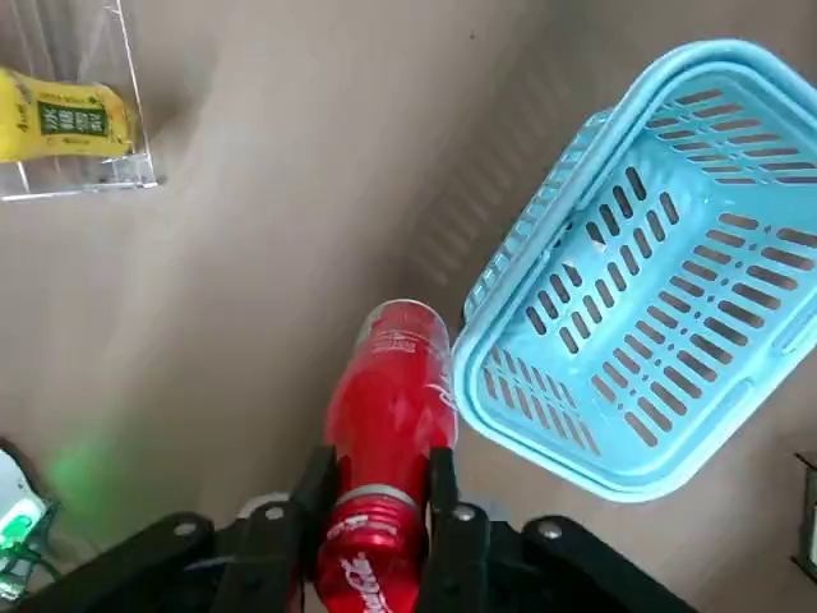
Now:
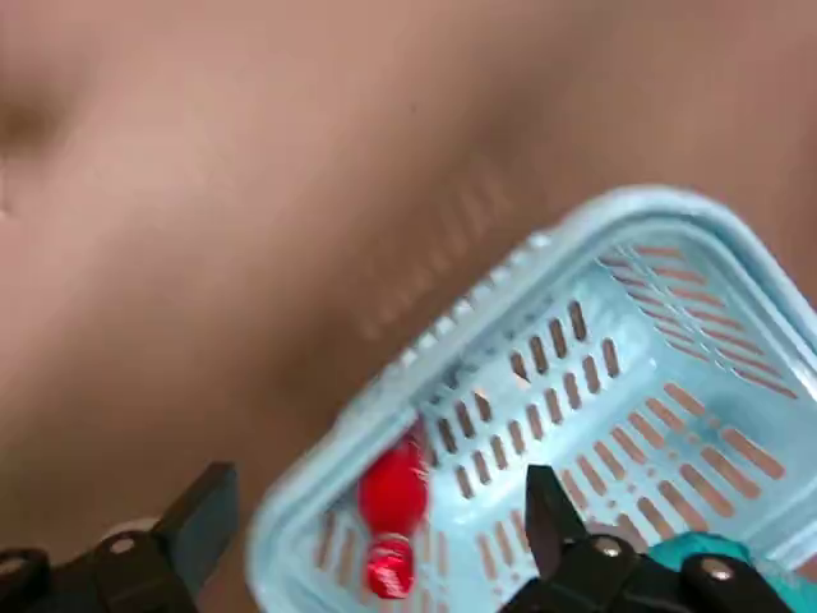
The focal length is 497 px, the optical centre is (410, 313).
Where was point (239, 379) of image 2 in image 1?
[372, 294]
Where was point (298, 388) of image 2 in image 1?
[420, 291]
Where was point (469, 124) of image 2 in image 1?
[518, 38]
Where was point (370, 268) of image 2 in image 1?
[461, 178]
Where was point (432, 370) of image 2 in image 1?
[559, 211]
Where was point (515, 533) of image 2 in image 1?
[622, 365]
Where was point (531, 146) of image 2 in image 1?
[573, 44]
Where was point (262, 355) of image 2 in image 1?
[387, 270]
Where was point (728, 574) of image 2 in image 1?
on the gripper
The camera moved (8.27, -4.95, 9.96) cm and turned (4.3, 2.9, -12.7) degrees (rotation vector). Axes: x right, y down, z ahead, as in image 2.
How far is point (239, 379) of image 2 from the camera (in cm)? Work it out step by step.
Same point in image 1: (372, 294)
Lens distortion: small
Without the rotation = (372, 294) rotated by (-4.3, -2.9, 12.7) degrees = (348, 320)
Parallax in x = 348 - 239 = 109 px
Pixels from centre = 348 - 410 = -62 px
Depth = (focal length * move right - pixels from centre * move ahead) / parallax = (497 * 8.27 - (-62) * 9.96) / 109 = (4110.19 - (-617.52)) / 109 = 4727.71 / 109 = 43.4 cm
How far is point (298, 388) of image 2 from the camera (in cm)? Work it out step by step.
Same point in image 1: (420, 291)
Lens distortion: small
Without the rotation = (420, 291) rotated by (-4.3, -2.9, 12.7) degrees = (396, 328)
Parallax in x = 396 - 298 = 98 px
Pixels from centre = 396 - 410 = -14 px
Depth = (focal length * move right - pixels from centre * move ahead) / parallax = (497 * 8.27 - (-14) * 9.96) / 98 = (4110.19 - (-139.44)) / 98 = 4249.63 / 98 = 43.4 cm
